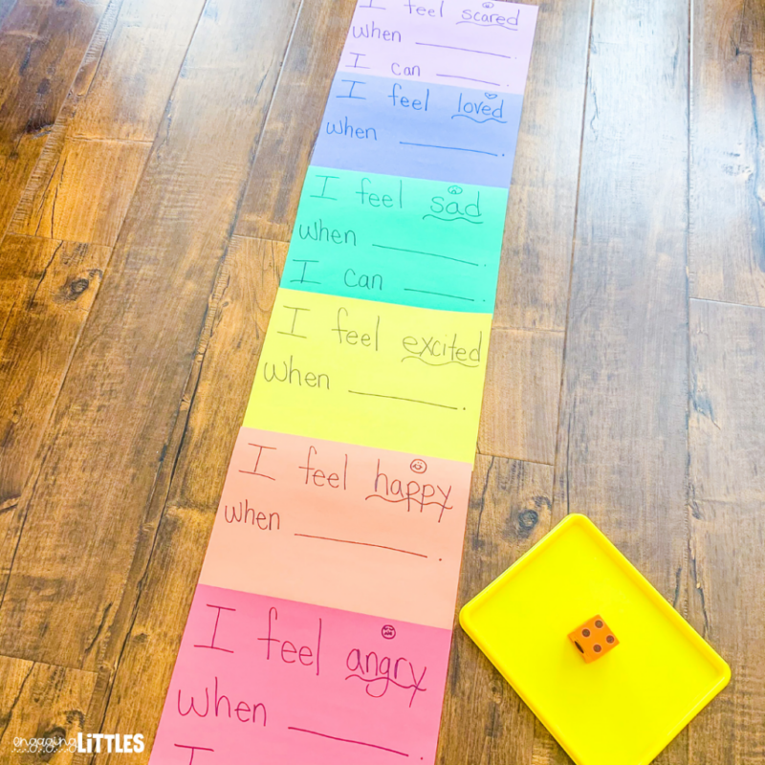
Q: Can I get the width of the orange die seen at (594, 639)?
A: The breadth of the orange die seen at (594, 639) is about 0.04 m.
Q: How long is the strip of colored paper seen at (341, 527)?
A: In the real world, the longest dimension of the strip of colored paper seen at (341, 527) is about 0.28 m.
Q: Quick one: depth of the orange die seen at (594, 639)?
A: The orange die seen at (594, 639) has a depth from the camera of 1.18 m.
